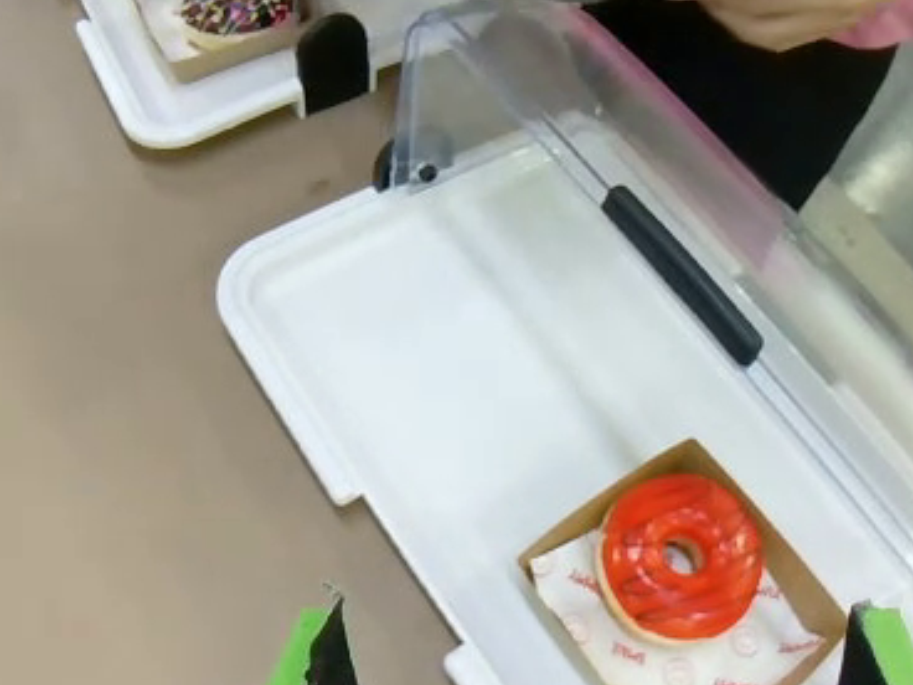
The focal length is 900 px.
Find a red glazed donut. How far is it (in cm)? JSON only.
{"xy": [690, 514], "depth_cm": 47.9}
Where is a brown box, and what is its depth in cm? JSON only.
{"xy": [812, 606], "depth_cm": 48.4}
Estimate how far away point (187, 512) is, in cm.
46.7
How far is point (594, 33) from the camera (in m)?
0.45
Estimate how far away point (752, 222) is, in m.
0.40
